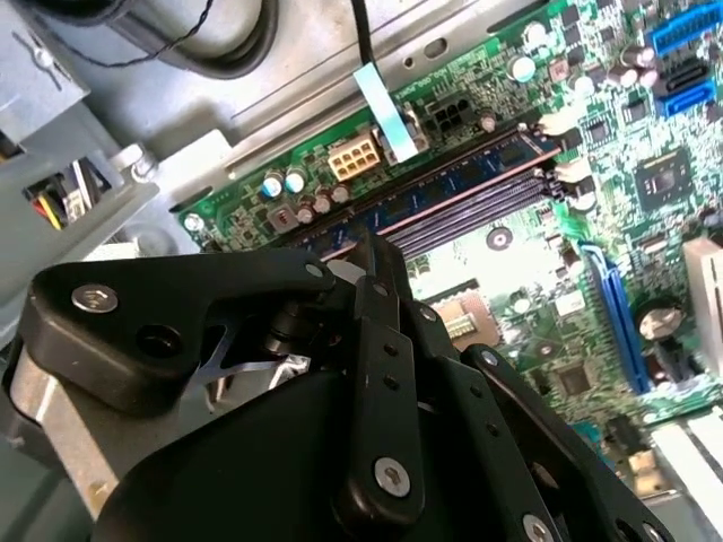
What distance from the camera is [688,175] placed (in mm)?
189

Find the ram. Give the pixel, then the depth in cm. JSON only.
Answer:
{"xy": [452, 182], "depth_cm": 16.6}

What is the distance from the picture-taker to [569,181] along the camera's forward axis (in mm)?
173

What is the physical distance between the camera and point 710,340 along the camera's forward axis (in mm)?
223

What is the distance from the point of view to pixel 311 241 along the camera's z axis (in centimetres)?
18.8

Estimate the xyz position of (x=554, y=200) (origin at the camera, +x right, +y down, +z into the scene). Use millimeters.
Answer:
(85, -31, 196)

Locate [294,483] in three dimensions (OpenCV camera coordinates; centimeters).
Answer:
(-0.9, 3.0, 6.3)

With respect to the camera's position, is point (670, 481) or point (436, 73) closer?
point (436, 73)

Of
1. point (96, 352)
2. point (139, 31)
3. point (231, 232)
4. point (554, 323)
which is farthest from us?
point (554, 323)

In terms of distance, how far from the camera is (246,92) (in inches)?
7.36

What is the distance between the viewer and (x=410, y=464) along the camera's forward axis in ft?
0.22

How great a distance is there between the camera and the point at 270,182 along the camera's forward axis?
183mm

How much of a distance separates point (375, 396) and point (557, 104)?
5.99 inches

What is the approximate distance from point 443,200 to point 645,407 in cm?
20.5

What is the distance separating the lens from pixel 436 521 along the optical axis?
2.57 inches

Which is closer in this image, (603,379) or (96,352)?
(96,352)

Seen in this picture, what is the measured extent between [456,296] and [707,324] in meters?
0.12

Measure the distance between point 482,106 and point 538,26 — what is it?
32 mm
